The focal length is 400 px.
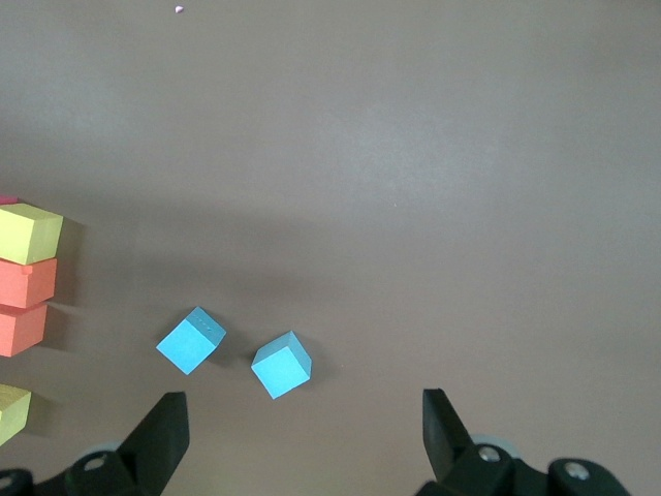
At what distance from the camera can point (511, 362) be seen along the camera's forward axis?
2.031ft

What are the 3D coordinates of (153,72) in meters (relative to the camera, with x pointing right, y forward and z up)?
(-0.245, 0.542, 0.242)

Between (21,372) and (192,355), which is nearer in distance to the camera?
(192,355)

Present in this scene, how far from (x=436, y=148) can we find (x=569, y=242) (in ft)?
0.804

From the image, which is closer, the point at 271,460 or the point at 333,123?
the point at 333,123

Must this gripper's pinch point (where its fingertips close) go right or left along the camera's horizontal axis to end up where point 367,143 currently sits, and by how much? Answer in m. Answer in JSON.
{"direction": "right", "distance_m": 0.059}

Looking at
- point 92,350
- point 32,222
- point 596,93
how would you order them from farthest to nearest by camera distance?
point 92,350
point 596,93
point 32,222

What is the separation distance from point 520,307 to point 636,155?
27.2 centimetres

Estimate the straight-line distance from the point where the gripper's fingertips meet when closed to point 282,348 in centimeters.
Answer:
40.2

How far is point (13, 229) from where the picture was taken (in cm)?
51.2

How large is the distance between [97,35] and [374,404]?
66.2cm

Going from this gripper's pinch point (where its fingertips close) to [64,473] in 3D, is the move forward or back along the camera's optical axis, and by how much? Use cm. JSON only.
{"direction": "back", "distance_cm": 6.1}

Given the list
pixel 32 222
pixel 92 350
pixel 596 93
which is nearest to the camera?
pixel 32 222

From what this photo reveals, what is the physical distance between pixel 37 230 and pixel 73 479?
547 mm

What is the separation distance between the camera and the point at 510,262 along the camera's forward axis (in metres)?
0.593

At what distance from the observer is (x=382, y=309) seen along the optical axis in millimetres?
602

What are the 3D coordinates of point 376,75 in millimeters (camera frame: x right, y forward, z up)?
(60, 547, 239)

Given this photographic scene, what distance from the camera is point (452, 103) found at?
55.4 cm

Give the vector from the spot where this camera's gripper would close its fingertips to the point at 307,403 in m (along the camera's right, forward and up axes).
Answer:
(-0.029, 0.462, -0.181)

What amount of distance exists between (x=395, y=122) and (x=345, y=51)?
0.383ft

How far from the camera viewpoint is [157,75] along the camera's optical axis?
1.781ft

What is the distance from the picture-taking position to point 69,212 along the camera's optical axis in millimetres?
572

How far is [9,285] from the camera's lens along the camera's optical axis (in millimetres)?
526

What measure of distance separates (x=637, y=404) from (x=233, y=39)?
0.824 m

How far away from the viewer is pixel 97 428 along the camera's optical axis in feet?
2.062

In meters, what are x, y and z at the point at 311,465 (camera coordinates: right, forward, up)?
(-0.035, 0.644, -0.350)

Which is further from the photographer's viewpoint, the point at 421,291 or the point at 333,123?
the point at 421,291
